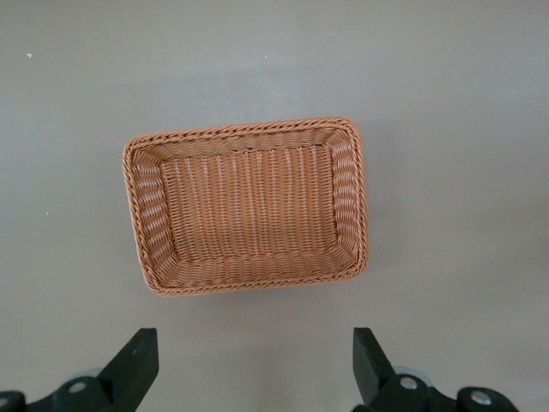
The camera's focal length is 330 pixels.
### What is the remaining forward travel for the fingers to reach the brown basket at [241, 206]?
37.9 centimeters

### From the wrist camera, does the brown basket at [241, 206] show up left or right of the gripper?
left

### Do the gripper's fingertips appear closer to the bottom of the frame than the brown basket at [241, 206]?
yes

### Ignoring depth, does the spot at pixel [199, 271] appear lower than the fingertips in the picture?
no

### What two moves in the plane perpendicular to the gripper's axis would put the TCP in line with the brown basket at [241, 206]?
4.8 centimeters to the left and 3.4 centimeters up

